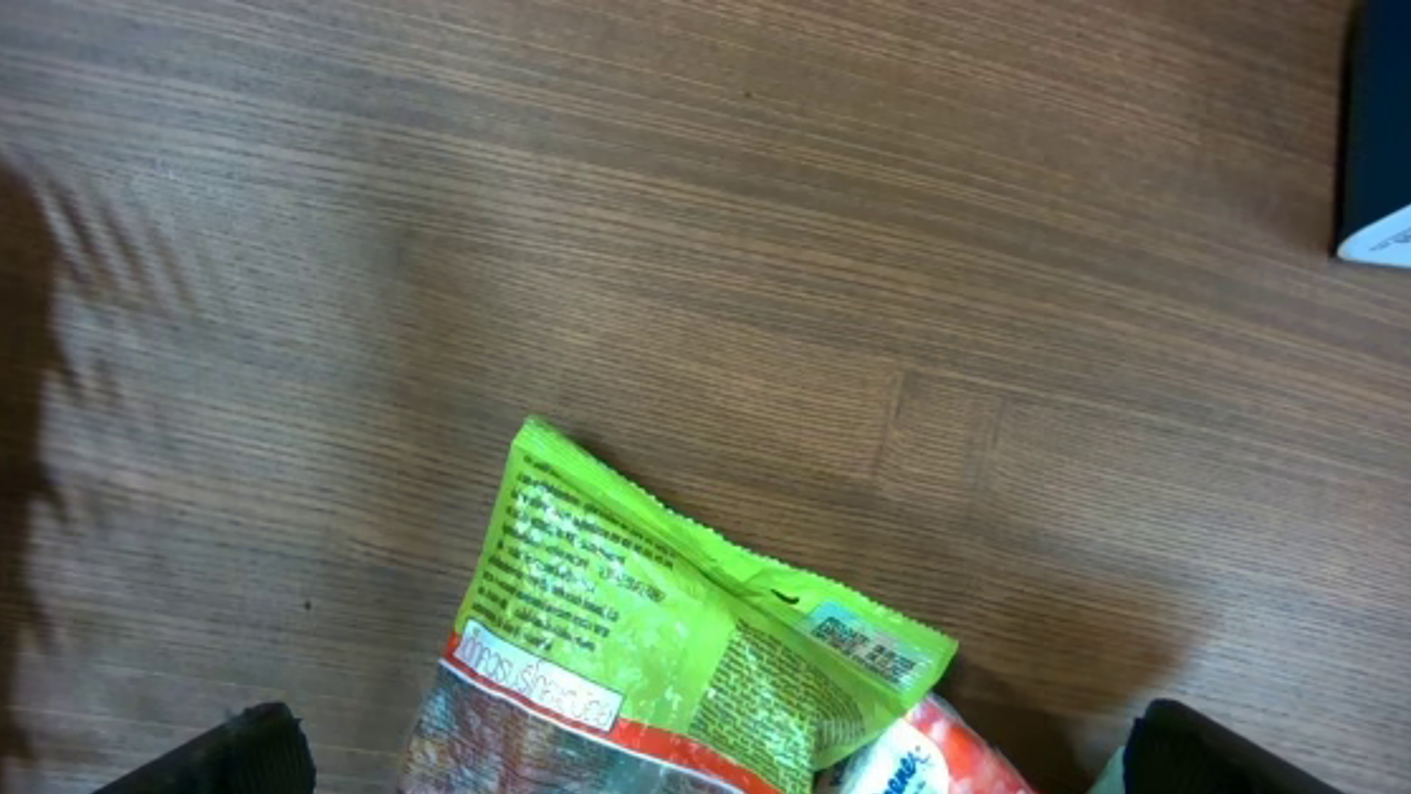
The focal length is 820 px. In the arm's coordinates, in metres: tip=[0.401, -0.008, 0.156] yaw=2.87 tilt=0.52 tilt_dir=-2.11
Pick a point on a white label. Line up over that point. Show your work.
White label: at (527, 673)
Spot straight below the gripper: (646, 602)
Offset right in the image ≈ -0.032 m
Offset up in the image ≈ -0.019 m
Image right, in the arm's axes = (cos(yaw), sin(yaw)) = (cos(2.87), sin(2.87)) = (-0.963, 0.268)
Image up, in the arm's axes = (-sin(yaw), cos(yaw)) = (-0.268, -0.963)
Move = offset right · image right + offset up · image up = -0.032 · (-0.963, 0.268) + (-0.019) · (-0.268, -0.963) = (0.036, 0.010) m
New position = tip + move = (0.401, -0.008) + (0.036, 0.010) = (0.437, 0.002) m
Distance to move = √(0.036² + 0.010²) = 0.037 m
Lined up before the move (within 0.02 m)? 0.037 ≥ 0.02, so no
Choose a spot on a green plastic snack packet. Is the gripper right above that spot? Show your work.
Green plastic snack packet: at (673, 671)
Spot straight below the gripper: (646, 602)
Offset right in the image ≈ 0.007 m
Offset up in the image ≈ -0.019 m
Image right, in the arm's axes = (cos(yaw), sin(yaw)) = (cos(2.87), sin(2.87)) = (-0.963, 0.268)
Image up, in the arm's axes = (-sin(yaw), cos(yaw)) = (-0.268, -0.963)
Move = offset right · image right + offset up · image up = 0.007 · (-0.963, 0.268) + (-0.019) · (-0.268, -0.963) = (-0.002, 0.020) m
New position = tip + move = (0.401, -0.008) + (-0.002, 0.020) = (0.399, 0.012) m
Distance to move = √((-0.002)² + 0.020²) = 0.02010 m
Lined up (within 0.02 m)? 0.02010 ≥ 0.02, so no
